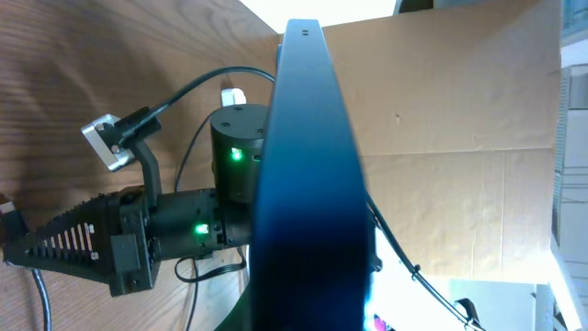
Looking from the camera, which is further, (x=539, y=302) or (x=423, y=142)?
(x=539, y=302)

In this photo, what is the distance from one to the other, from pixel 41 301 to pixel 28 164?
0.117m

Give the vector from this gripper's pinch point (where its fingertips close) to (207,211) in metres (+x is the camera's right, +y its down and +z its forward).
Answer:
(-0.072, 0.004, 0.149)

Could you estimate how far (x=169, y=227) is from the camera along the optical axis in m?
0.235

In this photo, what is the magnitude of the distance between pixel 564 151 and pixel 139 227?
14.854 ft

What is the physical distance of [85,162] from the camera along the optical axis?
0.298 metres

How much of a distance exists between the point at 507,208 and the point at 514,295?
3752 mm

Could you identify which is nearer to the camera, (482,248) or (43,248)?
(43,248)

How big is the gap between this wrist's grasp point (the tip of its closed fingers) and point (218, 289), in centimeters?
51.3

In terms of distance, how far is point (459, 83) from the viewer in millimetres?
860

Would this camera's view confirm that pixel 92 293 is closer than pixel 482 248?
Yes

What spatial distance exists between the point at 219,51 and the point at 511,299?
459.4 centimetres

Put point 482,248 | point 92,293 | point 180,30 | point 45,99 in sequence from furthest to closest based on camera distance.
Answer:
1. point 482,248
2. point 180,30
3. point 92,293
4. point 45,99

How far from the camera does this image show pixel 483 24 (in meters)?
0.817

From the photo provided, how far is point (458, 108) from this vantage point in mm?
874

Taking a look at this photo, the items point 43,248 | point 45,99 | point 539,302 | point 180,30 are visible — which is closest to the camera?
point 43,248

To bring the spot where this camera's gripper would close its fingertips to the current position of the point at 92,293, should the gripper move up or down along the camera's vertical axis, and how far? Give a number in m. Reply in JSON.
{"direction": "down", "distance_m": 0.096}

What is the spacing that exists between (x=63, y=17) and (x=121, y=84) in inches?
3.21

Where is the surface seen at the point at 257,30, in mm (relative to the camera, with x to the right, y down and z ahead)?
(-105, -364, 803)

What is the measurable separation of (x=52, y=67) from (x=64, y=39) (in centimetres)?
3.3

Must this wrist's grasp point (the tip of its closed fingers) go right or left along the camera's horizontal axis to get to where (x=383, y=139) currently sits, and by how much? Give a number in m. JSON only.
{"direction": "right", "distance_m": 0.277}

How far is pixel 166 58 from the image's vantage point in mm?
427

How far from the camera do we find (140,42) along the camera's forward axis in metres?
0.375

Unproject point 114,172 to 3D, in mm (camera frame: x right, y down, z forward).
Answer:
(-203, 7, 331)

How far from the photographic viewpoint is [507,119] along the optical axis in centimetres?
84.6

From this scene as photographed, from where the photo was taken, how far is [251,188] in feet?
0.745

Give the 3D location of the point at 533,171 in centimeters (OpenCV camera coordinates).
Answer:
(68.8, 1.6, 85.8)
